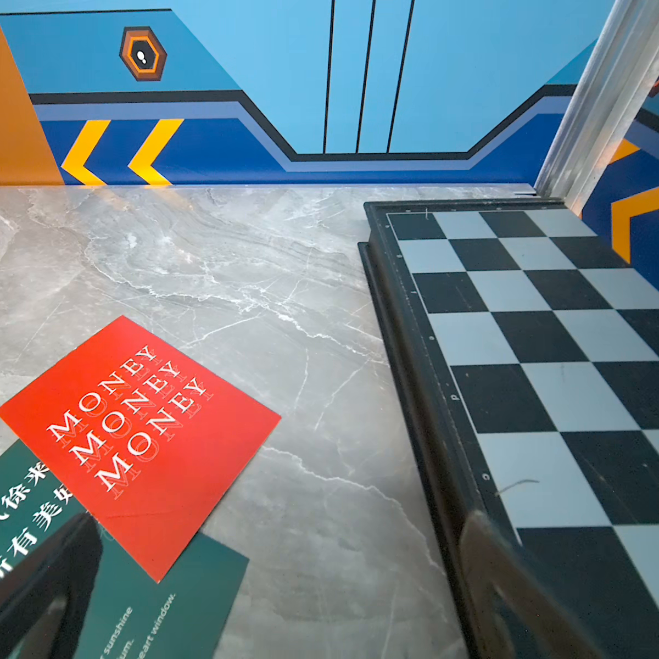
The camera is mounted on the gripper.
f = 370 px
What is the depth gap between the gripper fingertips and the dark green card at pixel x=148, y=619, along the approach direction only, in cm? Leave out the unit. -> 2.1
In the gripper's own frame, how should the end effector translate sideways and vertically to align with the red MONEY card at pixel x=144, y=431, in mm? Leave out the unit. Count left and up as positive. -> +76, -56
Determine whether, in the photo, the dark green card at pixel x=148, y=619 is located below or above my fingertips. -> Below.
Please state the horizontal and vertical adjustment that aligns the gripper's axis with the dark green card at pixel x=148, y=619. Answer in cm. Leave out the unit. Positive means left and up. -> +5.3, -7.9
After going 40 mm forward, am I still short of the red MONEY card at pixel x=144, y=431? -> Yep.
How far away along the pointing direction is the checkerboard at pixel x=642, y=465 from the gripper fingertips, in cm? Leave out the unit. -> 4.9
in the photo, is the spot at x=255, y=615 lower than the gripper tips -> Yep.
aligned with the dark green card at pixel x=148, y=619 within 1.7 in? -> Nope.
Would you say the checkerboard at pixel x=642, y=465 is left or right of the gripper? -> right
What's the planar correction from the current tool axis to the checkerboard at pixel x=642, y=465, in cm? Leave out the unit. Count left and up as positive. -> -14.8, -2.8
